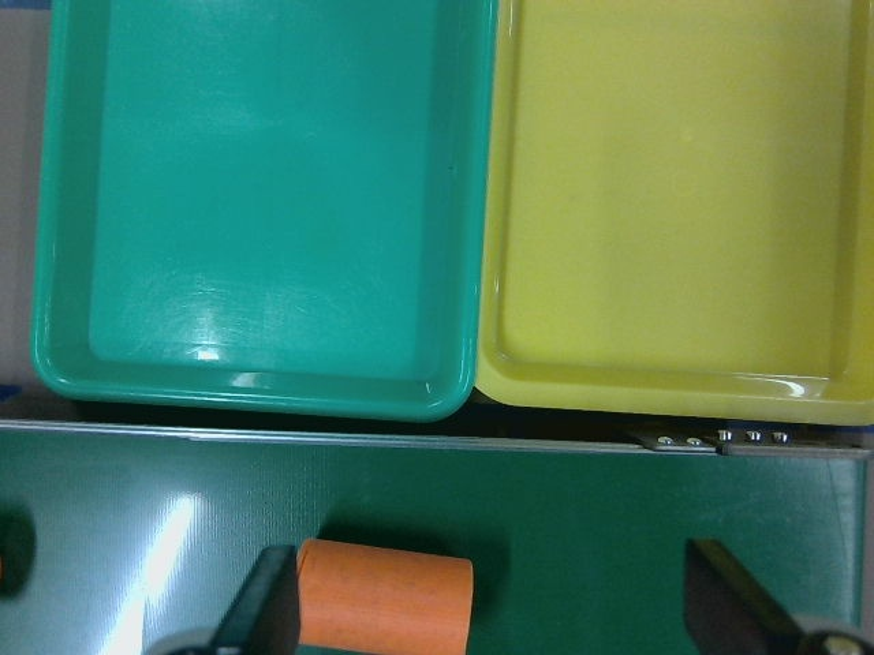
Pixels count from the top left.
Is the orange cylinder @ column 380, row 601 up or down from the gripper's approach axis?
Down.

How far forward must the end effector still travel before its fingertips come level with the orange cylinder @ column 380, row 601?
11.4 cm forward.

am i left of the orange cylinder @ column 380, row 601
no

